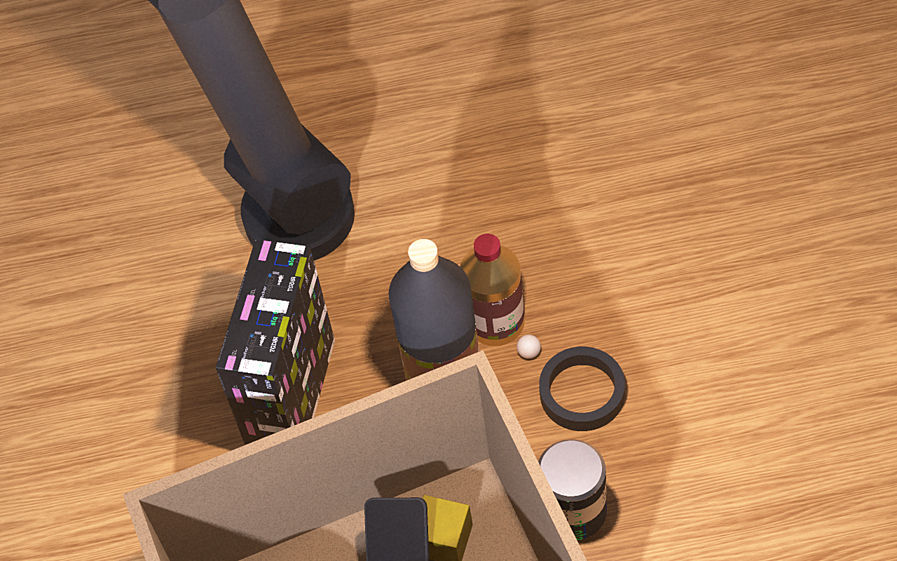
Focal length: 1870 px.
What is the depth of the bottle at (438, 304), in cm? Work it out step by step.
Physical size ≈ 8.5 cm
Edge pixels: (392, 314), (471, 297)
Apparent size = √((471 - 392)² + (314 - 297)²) = 81 px
Distance from the camera = focal length · physical size / apparent size = 1870 · 8.5 / 81 = 196.2 cm
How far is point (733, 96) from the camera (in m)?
2.38
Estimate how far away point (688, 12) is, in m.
2.46
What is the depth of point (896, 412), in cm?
212.5
